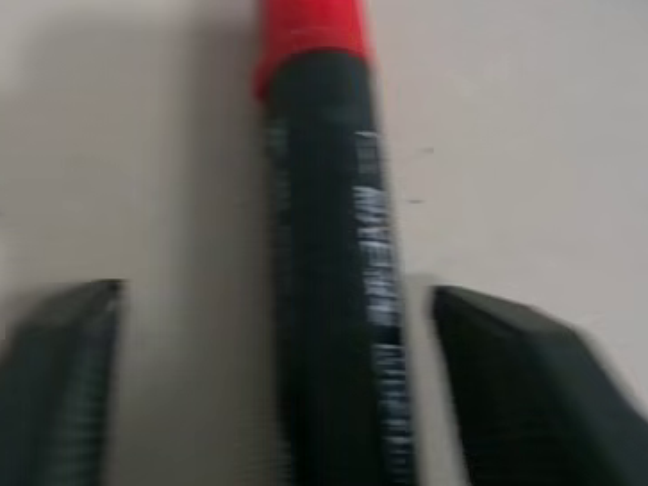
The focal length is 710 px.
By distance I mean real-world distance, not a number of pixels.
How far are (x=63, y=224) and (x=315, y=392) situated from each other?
1.86 inches

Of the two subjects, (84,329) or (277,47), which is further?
(277,47)

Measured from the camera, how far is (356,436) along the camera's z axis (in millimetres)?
86

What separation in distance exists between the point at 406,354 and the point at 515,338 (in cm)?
1.6

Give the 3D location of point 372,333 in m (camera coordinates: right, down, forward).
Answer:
(0.006, 0.012, 0.094)

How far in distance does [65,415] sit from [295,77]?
63 mm

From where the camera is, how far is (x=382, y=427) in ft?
0.288

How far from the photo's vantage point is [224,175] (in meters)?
0.115

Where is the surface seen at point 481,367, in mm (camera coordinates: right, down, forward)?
(20, 16, 93)

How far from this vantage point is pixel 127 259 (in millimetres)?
105

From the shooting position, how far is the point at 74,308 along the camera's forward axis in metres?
0.087

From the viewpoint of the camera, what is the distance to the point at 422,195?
11.9 centimetres

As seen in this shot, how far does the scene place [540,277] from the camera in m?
0.117

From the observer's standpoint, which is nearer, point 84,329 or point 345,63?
point 84,329

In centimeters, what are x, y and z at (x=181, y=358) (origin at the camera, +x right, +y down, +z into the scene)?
(-2.1, 1.7, 10.0)

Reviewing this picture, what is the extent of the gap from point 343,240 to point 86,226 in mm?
40

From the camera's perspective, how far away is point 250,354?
0.336ft

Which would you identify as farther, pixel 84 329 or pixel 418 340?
pixel 418 340

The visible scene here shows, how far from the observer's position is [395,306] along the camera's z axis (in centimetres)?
9.8

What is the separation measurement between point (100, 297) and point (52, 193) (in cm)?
2.4
